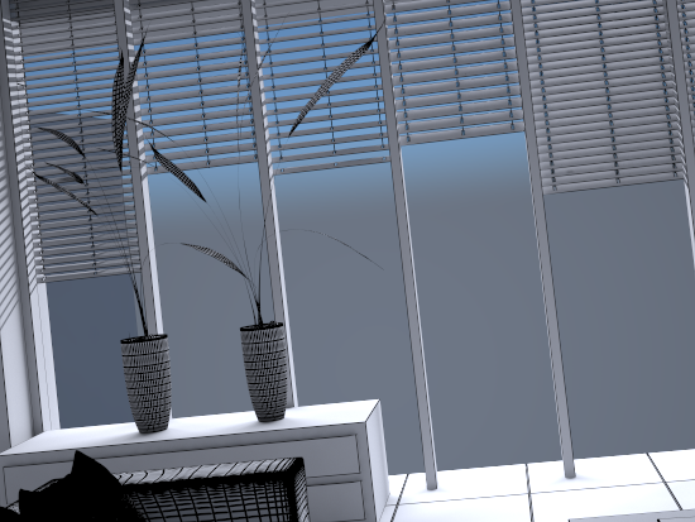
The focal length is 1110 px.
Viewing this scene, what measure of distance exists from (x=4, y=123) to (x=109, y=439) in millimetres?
1692

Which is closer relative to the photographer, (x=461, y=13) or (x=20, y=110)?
(x=461, y=13)

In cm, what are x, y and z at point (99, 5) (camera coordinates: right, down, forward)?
(-128, -131, 568)

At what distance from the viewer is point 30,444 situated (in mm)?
5279

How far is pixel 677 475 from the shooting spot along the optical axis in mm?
5105

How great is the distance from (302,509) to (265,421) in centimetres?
147

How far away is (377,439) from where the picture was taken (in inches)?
203

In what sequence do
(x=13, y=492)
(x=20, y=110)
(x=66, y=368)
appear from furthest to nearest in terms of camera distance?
(x=66, y=368) > (x=20, y=110) > (x=13, y=492)

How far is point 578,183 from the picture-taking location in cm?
538

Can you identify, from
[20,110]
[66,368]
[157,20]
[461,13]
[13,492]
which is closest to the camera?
[13,492]

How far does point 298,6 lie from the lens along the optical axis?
20.4 feet

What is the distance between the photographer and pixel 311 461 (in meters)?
4.86

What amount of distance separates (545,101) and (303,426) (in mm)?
1937

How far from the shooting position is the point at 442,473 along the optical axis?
570 cm

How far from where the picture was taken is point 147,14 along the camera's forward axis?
5.63 metres

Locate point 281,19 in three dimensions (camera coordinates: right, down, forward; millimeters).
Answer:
(-395, -1436, 6552)

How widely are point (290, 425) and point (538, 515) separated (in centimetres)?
114

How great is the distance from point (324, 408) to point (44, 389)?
1469 mm

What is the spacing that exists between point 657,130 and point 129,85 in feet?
8.23

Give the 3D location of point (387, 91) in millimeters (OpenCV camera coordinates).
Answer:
(193, -820, 5344)

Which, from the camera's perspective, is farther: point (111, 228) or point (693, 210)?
point (111, 228)

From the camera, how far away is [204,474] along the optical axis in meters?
3.65

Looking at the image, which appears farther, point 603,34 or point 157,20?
point 157,20
